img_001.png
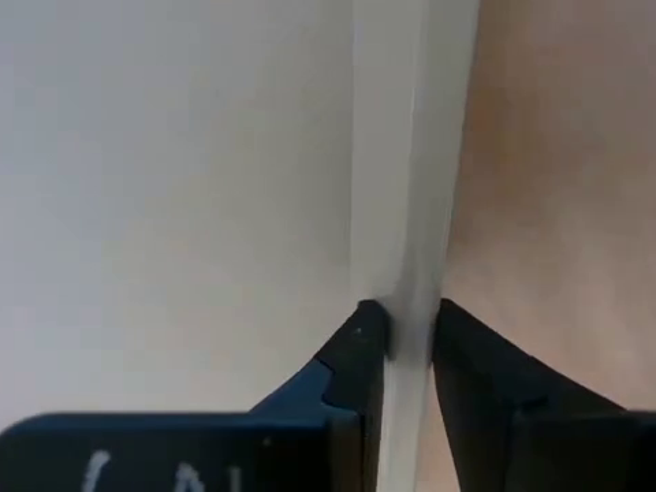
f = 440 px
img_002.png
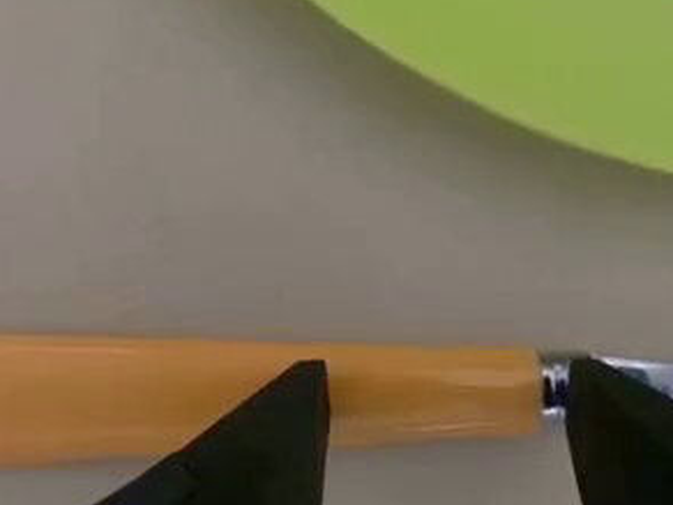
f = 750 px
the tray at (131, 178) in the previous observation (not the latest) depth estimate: 12.6 cm
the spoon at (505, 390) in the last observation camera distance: 11.3 cm
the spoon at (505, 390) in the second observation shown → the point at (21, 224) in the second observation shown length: 7.6 cm
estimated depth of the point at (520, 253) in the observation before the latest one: 11.1 cm
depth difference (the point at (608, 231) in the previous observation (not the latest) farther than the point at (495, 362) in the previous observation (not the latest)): 3.4 cm
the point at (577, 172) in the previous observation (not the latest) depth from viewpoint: 10.0 cm
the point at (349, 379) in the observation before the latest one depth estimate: 6.7 cm
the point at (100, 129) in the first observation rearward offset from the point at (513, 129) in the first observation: 2.2 cm
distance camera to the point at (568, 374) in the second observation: 11.4 cm
